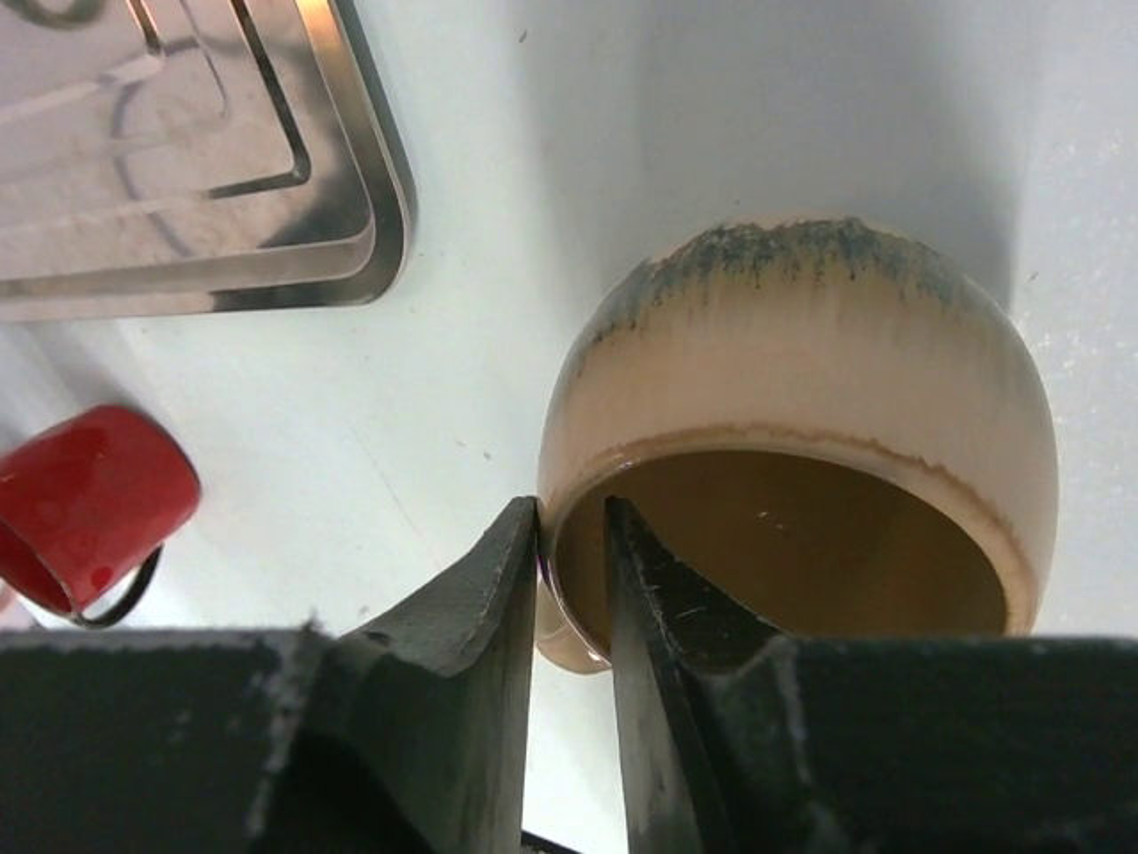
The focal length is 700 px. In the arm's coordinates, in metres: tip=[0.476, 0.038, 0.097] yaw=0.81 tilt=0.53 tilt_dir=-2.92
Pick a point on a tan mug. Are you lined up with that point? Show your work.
Tan mug: pixel (811, 404)
Where the gripper would land: (571, 509)
Error right in the image ≈ 0.043 m
Error up in the image ≈ 0.043 m
Image right, in the arm's axes = (cos(yaw), sin(yaw)) = (cos(0.81), sin(0.81)) = (0.689, 0.724)
Image up, in the arm's axes = (-sin(yaw), cos(yaw)) = (-0.724, 0.689)
Move = error right * image right + error up * image up = 0.043 * (0.689, 0.724) + 0.043 * (-0.724, 0.689) = (-0.002, 0.061) m
Goal = tip + move = (0.476, 0.038) + (-0.002, 0.061) = (0.474, 0.099) m
Distance to move = sqrt((-0.002)^2 + 0.061^2) = 0.061 m
Lined up (within 0.02 m)? 0.061 >= 0.02, so no
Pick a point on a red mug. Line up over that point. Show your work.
Red mug: pixel (100, 488)
Where the gripper would land: (571, 509)
Error right in the image ≈ -0.291 m
Error up in the image ≈ -0.124 m, ignoring height (the point only appears above the landing spot because of the viewpoint)
Image right, in the arm's axes = (cos(yaw), sin(yaw)) = (cos(0.81), sin(0.81)) = (0.689, 0.724)
Image up, in the arm's axes = (-sin(yaw), cos(yaw)) = (-0.724, 0.689)
Move = error right * image right + error up * image up = -0.291 * (0.689, 0.724) + (-0.124) * (-0.724, 0.689) = (-0.111, -0.296) m
Goal = tip + move = (0.476, 0.038) + (-0.111, -0.296) = (0.365, -0.258) m
Distance to move = sqrt((-0.111)^2 + (-0.296)^2) = 0.316 m
Lined up already (within 0.02 m)? 0.316 >= 0.02, so no
